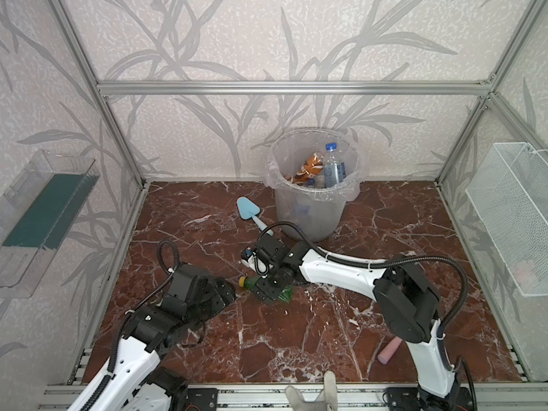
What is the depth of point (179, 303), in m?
0.578
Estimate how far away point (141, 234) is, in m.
1.086
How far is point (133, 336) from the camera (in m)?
0.513
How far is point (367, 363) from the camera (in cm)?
81.5
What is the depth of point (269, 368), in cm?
81.0
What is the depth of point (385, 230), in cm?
109.2
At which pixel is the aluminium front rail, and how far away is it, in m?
(357, 402), 0.766 m
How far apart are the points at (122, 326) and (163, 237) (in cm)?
56.9
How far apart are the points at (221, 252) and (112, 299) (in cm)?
34.4
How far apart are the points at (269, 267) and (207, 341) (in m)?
0.260
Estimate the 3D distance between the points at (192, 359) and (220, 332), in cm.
9.5
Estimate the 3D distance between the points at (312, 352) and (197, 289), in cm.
40.3
